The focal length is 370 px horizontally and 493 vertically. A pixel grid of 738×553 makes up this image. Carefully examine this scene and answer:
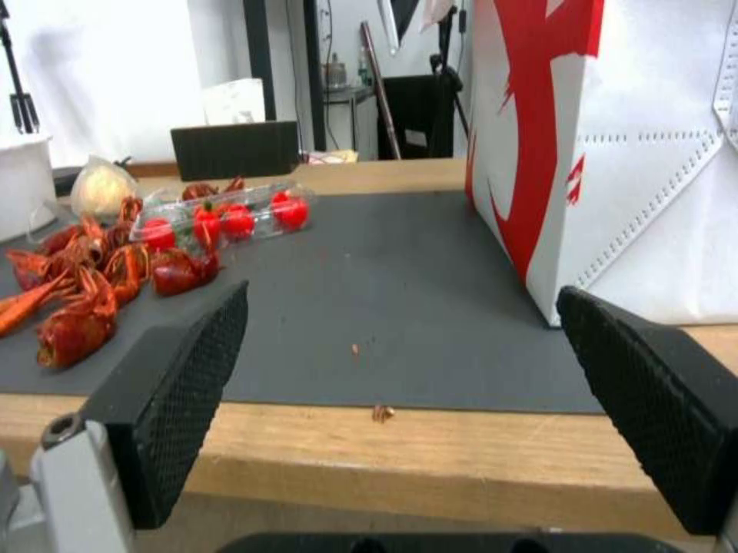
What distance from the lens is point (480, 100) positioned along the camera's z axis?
357mm

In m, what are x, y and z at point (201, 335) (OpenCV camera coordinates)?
(-0.041, 0.010, 0.090)

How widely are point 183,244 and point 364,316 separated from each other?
230 millimetres

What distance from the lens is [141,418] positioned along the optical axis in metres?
0.070

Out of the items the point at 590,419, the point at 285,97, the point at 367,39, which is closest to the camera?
the point at 590,419

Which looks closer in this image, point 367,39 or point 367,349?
point 367,349

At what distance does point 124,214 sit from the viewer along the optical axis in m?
0.482

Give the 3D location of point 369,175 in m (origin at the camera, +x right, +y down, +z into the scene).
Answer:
(-0.002, -0.142, 0.677)

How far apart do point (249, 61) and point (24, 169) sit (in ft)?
1.702

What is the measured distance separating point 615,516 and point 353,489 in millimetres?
119

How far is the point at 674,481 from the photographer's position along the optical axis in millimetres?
79

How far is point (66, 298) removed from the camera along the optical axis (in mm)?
291

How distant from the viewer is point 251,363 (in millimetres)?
255

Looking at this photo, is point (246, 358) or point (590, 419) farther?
point (246, 358)

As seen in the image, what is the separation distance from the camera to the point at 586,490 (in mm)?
163

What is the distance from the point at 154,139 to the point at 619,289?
0.912 meters

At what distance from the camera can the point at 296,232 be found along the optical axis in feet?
1.503

